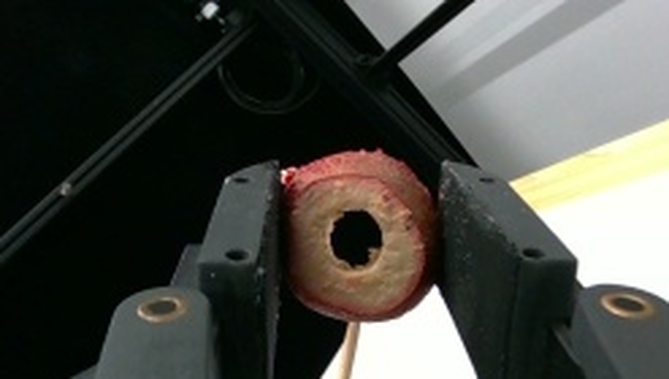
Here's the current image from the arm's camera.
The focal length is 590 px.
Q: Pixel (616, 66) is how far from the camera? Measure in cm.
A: ~144.9 cm
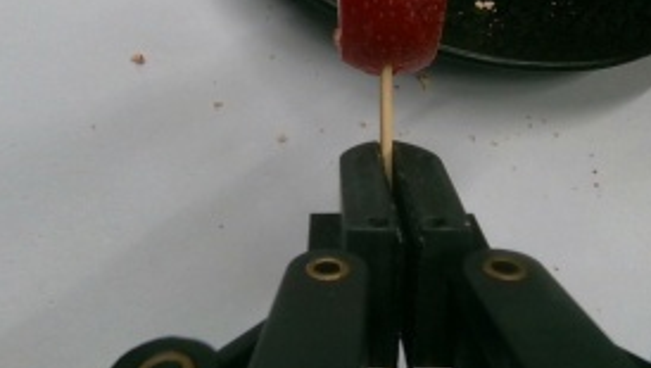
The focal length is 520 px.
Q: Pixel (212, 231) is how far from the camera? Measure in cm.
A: ~14.2 cm
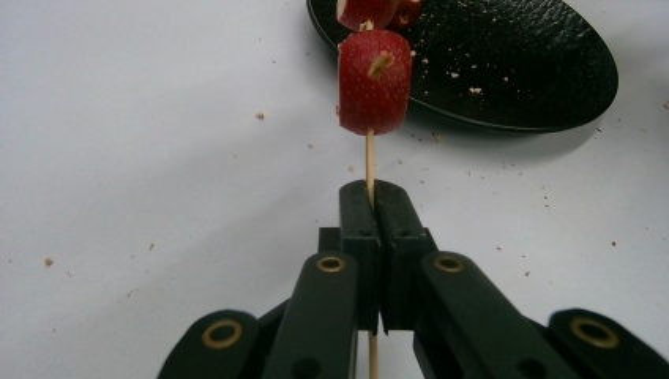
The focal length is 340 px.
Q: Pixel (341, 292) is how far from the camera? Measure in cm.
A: ~6.1 cm
